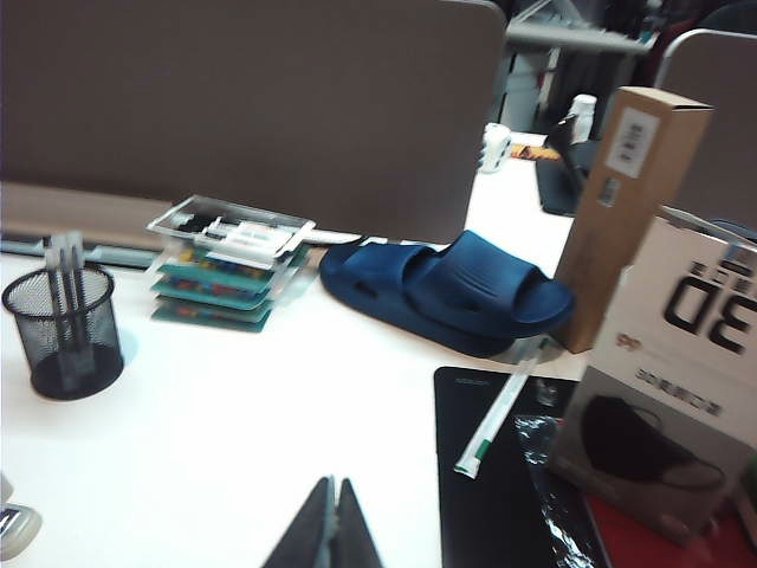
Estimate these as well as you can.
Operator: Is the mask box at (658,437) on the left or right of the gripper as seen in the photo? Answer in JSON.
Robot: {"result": "right"}
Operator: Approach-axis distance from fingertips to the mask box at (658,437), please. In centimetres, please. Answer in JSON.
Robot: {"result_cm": 22.4}
